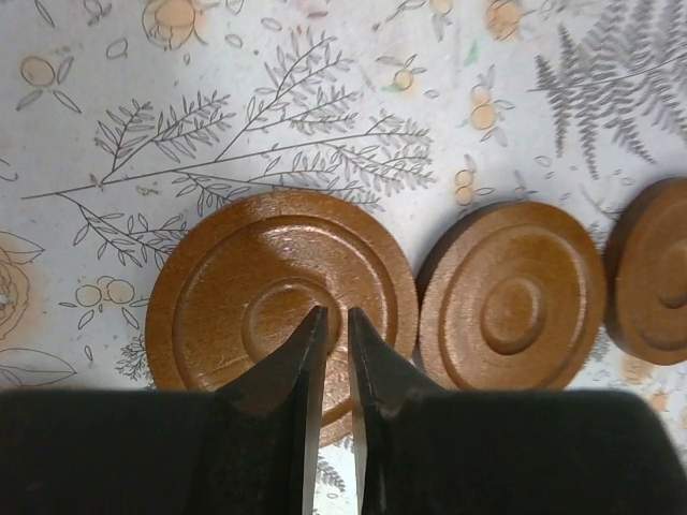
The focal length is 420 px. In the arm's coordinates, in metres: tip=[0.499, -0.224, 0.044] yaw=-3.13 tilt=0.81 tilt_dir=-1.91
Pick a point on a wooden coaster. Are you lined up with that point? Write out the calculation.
Wooden coaster: at (511, 281)
Spot straight below the gripper: (317, 302)
Gap right in the image ≈ 0.097 m
Gap up in the image ≈ 0.003 m
Image right, in the arm's axes = (cos(yaw), sin(yaw)) = (cos(-3.13), sin(-3.13)) = (-1.000, -0.012)
Image up, in the arm's axes = (-sin(yaw), cos(yaw)) = (0.012, -1.000)
Move = gap right * image right + gap up * image up = 0.097 * (-1.000, -0.012) + 0.003 * (0.012, -1.000) = (-0.097, -0.004) m
Target = tip + move = (0.499, -0.224) + (-0.097, -0.004) = (0.402, -0.228) m
Length of the move = sqrt((-0.097)^2 + (-0.004)^2) = 0.097 m
Lined up (within 0.02 m)? 0.097 >= 0.02, so no
